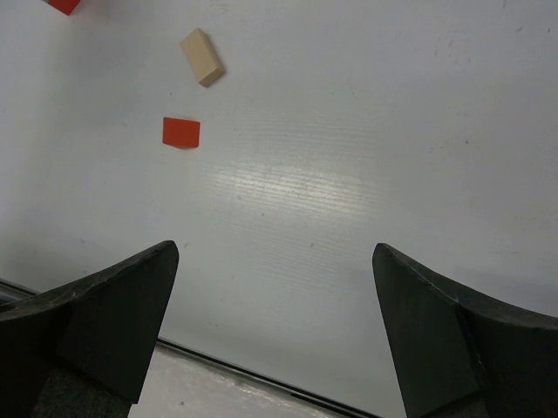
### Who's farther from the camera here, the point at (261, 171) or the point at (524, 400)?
the point at (261, 171)

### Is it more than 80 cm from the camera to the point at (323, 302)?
no

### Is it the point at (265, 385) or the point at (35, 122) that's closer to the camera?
the point at (265, 385)

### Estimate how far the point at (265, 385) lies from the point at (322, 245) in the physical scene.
15.1 cm

